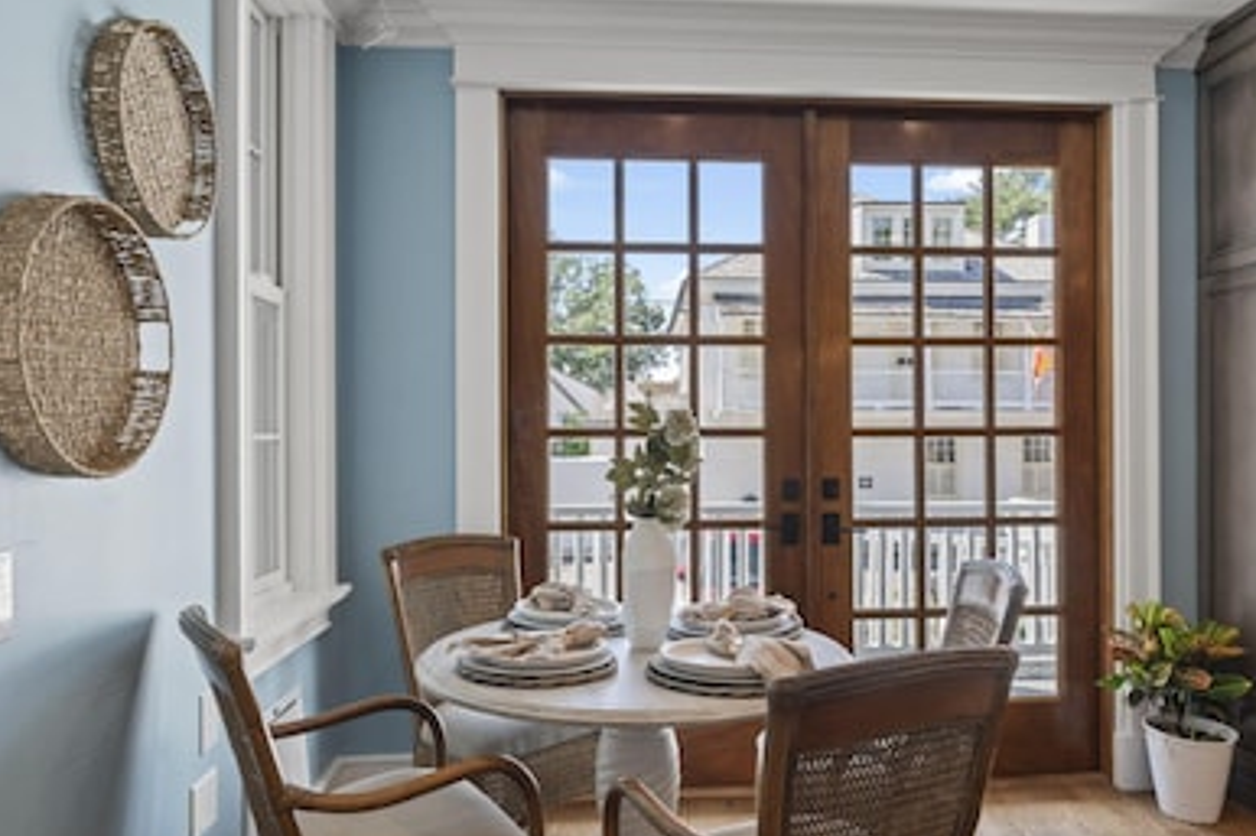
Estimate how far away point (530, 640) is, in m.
2.066
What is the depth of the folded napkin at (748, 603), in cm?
230.1
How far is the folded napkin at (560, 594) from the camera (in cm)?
238.9
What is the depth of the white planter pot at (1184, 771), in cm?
310.5
